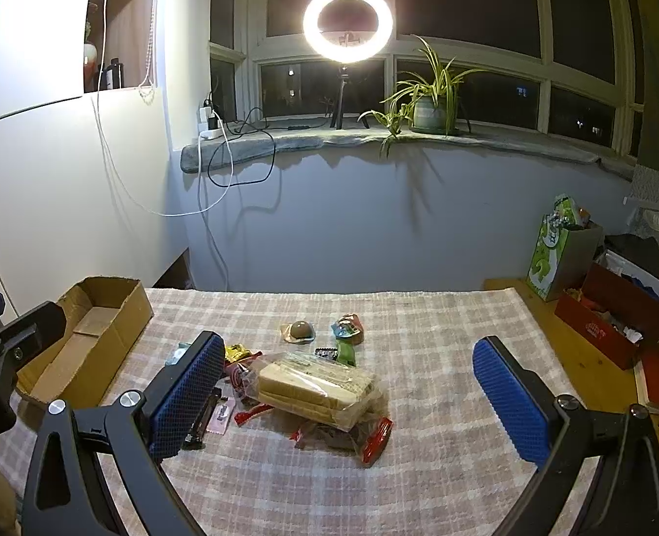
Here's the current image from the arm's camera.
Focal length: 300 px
Guess how far the brown domed sweet seen at [299, 332] is from the lens. I need it in centimeters.
=> 38.8
Compute the depth of pixel [397, 395] in camera coordinates. I need it in centimeters.
=> 30.4
What distance is there between the red-ended wrapper seen at [374, 440] and pixel [387, 323], in centimeters?
=> 18.6
does the camera sit more than 70 centimeters from pixel [380, 350]
Yes or no?
=> No.
From the camera's point of view, which is nearer: the red-ended wrapper seen at [374, 440] or the colourful little packet seen at [347, 328]?
=> red-ended wrapper
Which is the closer of the two, pixel [387, 323] or pixel [275, 53]?
=> pixel [387, 323]
